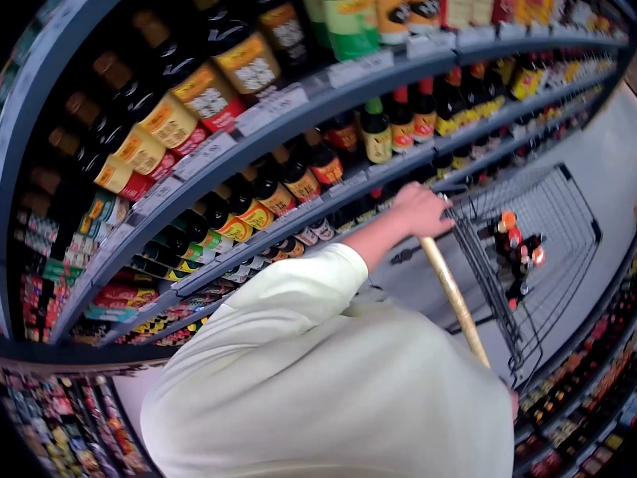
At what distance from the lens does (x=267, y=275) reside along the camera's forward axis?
29.6 centimetres

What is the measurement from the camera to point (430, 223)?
38.6 centimetres

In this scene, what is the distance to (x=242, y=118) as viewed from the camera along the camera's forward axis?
0.945ft

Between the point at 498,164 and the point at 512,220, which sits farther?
the point at 498,164

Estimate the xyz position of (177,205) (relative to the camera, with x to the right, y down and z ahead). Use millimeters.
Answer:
(-241, -55, 363)

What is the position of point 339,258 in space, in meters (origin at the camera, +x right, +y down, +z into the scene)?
(0.029, 0.027, 0.338)

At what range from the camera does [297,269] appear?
31.5 cm

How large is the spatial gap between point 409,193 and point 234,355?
1.216 feet

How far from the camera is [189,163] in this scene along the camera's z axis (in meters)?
0.310

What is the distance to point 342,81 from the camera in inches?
11.38

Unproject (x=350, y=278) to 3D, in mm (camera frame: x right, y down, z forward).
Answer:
(45, 56, 338)

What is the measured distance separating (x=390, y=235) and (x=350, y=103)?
219 mm

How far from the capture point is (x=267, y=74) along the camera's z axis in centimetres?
24.7

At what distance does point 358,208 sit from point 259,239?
1.100 feet

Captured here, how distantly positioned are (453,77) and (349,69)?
31.6cm

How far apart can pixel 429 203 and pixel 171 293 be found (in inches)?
31.47

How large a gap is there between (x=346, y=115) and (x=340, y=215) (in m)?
0.353

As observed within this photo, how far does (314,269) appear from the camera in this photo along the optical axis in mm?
321

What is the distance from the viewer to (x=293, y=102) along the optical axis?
11.70 inches
